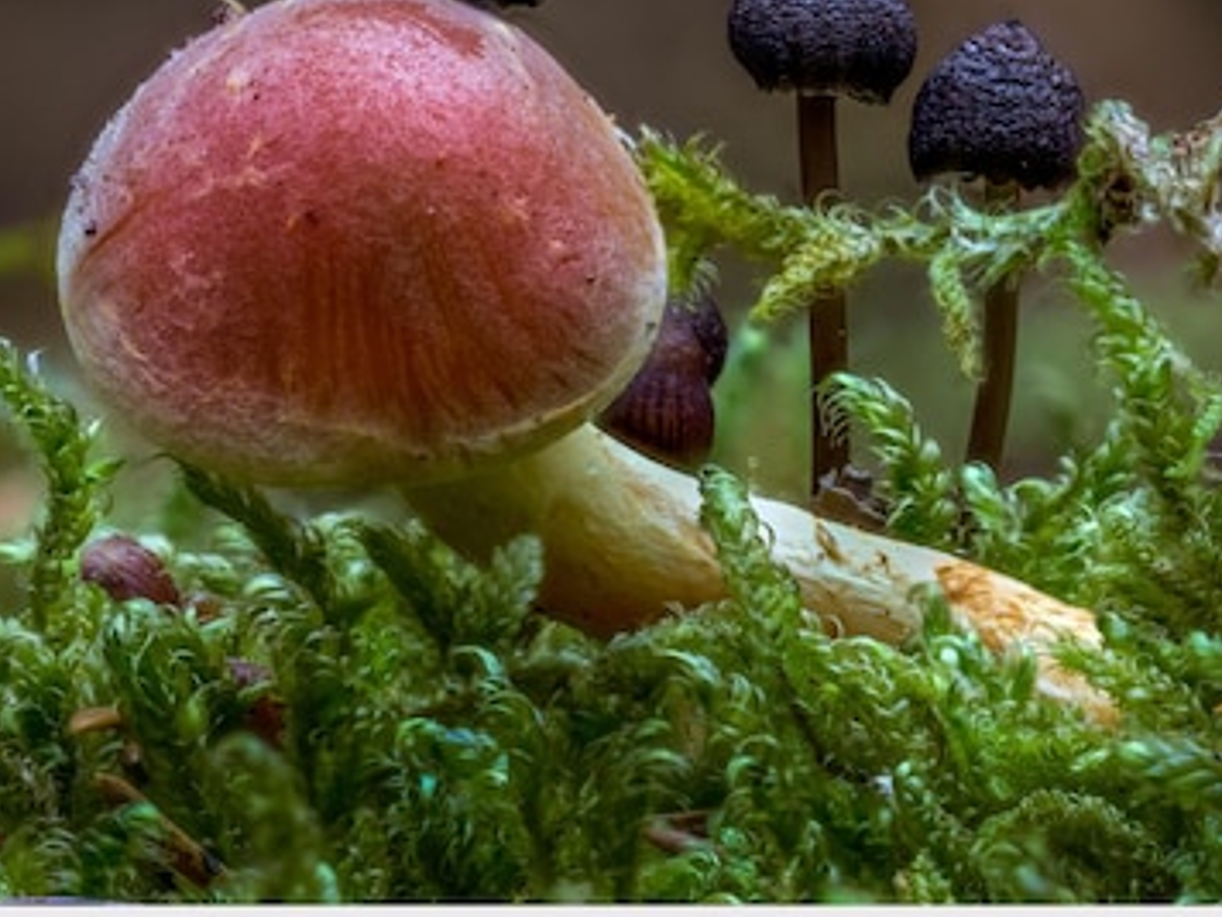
Estimate, in the real 3D scene, the distance from the tiny fallen mushroom at (441, 314) to the mushroom stem at (674, 554). -> 3.0 centimeters
Length of the tiny fallen mushroom at (441, 314)? -> 5.4 centimeters
